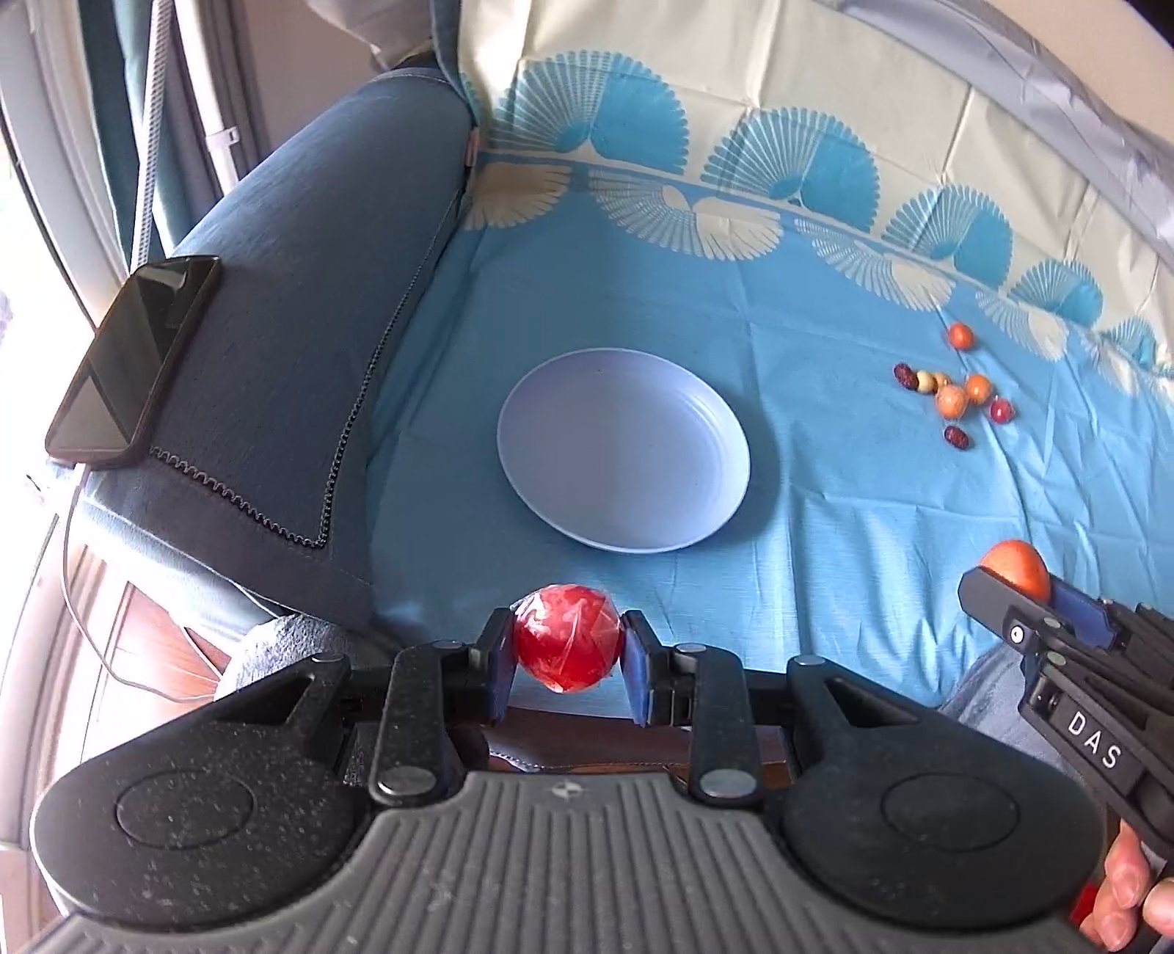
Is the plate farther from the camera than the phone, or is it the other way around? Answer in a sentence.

The plate, it's more distant.

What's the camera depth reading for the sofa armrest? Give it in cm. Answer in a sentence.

The camera is 31.0 cm from the sofa armrest.

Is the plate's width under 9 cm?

no

